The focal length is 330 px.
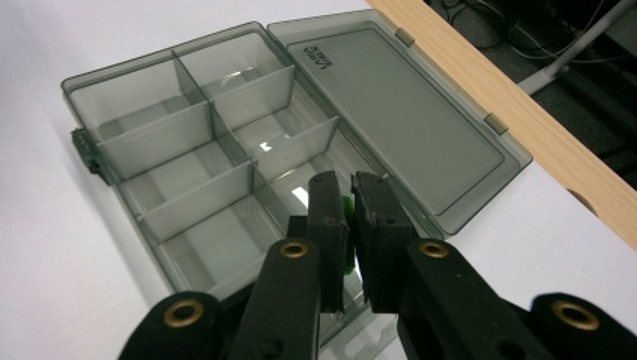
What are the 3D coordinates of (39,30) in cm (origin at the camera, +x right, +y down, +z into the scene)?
(-20.8, -11.2, 24.3)

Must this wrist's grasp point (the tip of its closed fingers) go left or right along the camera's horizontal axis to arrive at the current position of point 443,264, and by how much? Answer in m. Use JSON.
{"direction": "right", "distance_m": 0.017}

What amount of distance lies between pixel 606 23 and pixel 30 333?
1.632 m

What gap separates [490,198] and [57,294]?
27.4cm

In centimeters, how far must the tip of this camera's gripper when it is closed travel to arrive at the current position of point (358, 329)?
7.8

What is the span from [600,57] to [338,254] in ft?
5.966

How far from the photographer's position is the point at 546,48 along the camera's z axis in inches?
57.71

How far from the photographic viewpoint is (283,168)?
216 millimetres

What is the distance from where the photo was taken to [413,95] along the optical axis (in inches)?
10.99

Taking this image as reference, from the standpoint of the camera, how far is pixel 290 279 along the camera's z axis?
0.203 feet

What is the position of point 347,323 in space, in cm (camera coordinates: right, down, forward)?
(1.4, 6.8, 15.3)

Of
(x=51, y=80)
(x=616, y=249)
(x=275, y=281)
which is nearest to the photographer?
(x=275, y=281)

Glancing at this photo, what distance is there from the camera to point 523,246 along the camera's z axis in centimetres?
23.6

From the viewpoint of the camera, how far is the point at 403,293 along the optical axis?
7.4 centimetres

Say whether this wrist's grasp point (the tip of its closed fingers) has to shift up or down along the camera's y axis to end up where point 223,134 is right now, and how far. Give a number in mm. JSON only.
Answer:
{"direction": "up", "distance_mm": 35}

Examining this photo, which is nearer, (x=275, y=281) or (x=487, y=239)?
(x=275, y=281)

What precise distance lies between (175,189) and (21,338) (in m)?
0.101

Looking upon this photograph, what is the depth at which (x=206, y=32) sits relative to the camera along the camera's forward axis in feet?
0.900

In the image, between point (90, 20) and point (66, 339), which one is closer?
point (66, 339)

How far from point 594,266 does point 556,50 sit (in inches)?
65.16

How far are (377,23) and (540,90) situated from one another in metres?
1.373

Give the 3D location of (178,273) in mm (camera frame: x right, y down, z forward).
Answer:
(-79, 53, 183)

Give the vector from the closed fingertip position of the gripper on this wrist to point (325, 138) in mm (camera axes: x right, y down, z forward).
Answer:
(-4, -34, 107)

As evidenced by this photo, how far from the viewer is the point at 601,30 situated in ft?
3.786

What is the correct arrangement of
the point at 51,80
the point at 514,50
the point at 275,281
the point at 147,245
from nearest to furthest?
the point at 275,281 < the point at 147,245 < the point at 51,80 < the point at 514,50

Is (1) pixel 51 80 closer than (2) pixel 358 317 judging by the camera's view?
No

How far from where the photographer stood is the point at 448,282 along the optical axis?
0.199 feet
